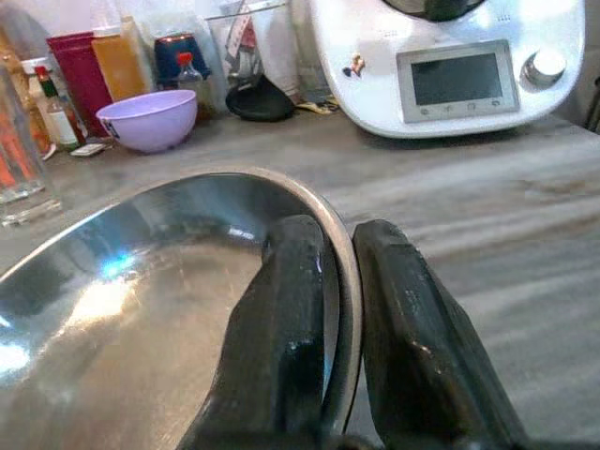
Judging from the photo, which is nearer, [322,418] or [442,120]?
[322,418]

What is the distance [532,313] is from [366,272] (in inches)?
6.75

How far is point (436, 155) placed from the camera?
0.401 m

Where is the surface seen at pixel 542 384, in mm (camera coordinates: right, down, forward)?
(110, 75, 172)

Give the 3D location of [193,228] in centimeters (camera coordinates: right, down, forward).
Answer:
(-5.1, 0.4, 18.3)

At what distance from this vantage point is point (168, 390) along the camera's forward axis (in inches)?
5.41

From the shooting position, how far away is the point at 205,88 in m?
0.628

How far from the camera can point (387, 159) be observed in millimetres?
409

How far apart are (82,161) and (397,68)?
0.447 meters

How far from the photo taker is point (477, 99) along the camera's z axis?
1.305ft

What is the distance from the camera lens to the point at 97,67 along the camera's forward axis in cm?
58.3

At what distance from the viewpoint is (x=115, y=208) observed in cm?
17.9

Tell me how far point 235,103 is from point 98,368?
0.504 meters

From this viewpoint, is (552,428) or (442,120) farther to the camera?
(442,120)

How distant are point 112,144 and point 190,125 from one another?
14.4cm

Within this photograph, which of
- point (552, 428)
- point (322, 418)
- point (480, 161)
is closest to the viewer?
point (322, 418)

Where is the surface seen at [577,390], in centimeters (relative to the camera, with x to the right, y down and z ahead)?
(12.2, 7.5, 16.8)

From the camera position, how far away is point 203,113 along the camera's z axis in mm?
639

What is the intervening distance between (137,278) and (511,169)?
13.06 inches

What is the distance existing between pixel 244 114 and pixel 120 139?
0.606 ft

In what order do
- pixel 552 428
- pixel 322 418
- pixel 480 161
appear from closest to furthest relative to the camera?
pixel 322 418 → pixel 552 428 → pixel 480 161

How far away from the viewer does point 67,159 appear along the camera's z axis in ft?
1.850

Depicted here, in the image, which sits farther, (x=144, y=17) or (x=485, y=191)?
(x=144, y=17)
